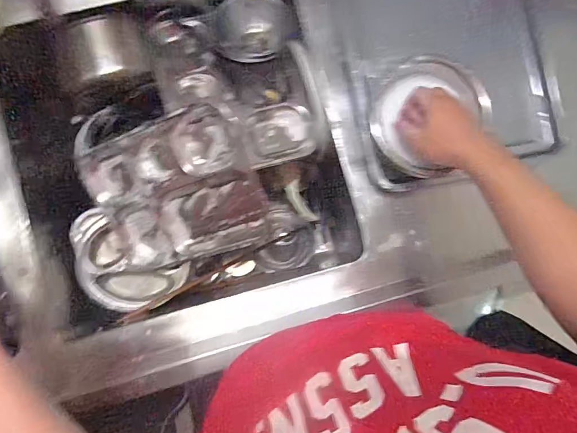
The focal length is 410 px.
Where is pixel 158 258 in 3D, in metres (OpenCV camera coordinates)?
(-0.234, 0.076, 0.738)

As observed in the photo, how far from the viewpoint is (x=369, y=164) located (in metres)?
0.639

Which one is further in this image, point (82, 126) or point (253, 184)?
point (82, 126)

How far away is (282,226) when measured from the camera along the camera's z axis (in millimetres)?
833

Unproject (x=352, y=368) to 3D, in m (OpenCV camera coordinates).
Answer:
(0.052, 0.124, 0.331)

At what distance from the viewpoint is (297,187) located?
2.628 ft

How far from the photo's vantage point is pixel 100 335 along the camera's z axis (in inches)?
24.96

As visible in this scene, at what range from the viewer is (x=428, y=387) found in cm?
28.9

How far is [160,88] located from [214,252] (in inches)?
11.26

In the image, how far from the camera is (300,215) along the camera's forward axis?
0.813 metres

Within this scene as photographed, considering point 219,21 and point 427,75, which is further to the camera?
point 219,21

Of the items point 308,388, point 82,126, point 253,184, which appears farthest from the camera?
point 82,126

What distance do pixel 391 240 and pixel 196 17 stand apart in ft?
1.667

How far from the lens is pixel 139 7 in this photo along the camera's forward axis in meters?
0.676

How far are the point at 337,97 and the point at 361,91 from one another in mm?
51

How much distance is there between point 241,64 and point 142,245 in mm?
372

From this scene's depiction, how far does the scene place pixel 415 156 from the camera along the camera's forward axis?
0.576 meters

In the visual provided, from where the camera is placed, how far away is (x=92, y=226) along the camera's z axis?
74.0cm

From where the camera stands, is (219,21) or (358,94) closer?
(358,94)

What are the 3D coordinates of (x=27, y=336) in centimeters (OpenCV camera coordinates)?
(-39.3, 18.0, 61.8)

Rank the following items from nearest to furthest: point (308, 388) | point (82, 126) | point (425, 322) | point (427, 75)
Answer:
point (308, 388)
point (425, 322)
point (427, 75)
point (82, 126)

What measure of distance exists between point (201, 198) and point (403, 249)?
348mm

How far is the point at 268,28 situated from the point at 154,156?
30.4cm
